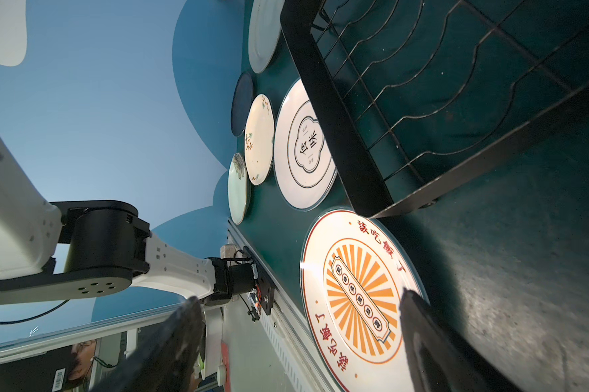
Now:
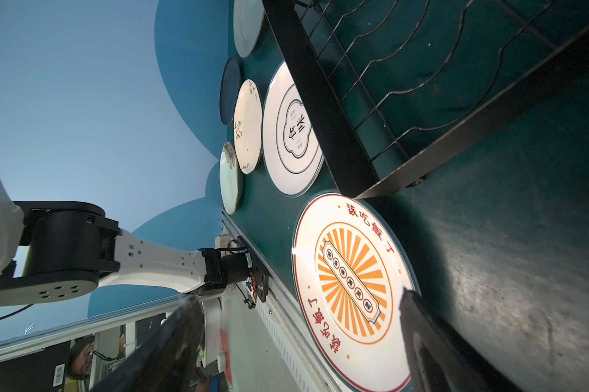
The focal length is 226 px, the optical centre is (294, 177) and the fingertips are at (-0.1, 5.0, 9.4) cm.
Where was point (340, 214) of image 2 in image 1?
[351, 230]
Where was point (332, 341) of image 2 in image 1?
[339, 359]
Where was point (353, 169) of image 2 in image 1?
[367, 188]
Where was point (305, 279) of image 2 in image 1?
[312, 294]
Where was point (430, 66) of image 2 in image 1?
[444, 93]
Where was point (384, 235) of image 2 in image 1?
[396, 254]
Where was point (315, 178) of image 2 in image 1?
[326, 194]
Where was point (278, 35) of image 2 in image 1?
[294, 54]
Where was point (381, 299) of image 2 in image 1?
[391, 318]
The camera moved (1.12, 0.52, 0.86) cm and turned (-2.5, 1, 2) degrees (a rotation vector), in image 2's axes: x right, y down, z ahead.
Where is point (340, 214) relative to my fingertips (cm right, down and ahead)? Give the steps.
Same point in image 1: (351, 230)
Lens distortion: small
Corrected for the turn = (351, 230) rotated by (2.5, -1, -2) degrees = (348, 218)
Parallax in x = 348 − 340 = 8 px, too small to triangulate
Depth ≈ 26.9 cm
Right of the camera ≈ 5.4 cm
Down from the camera ≈ 4.1 cm
Offset = (right, down, depth) − fingertips = (5.4, 4.1, 26.9) − (-0.1, 5.0, 9.4) = (5.5, -0.9, 17.5) cm
Is that point where the fingertips would close? no
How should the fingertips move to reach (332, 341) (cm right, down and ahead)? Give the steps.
Same point in image 1: (339, 359)
Lens distortion: small
Corrected for the turn = (339, 359) rotated by (2.5, -1, -2) degrees = (339, 341)
Parallax in x = 339 − 332 = 7 px, too small to triangulate
Depth ≈ 28.0 cm
Right of the camera ≈ 4.6 cm
Down from the camera ≈ 19.1 cm
Offset = (right, down, depth) − fingertips = (4.6, 19.1, 28.0) − (-0.1, 5.0, 9.4) = (4.7, 14.1, 18.6) cm
Is that point where the fingertips would close? no
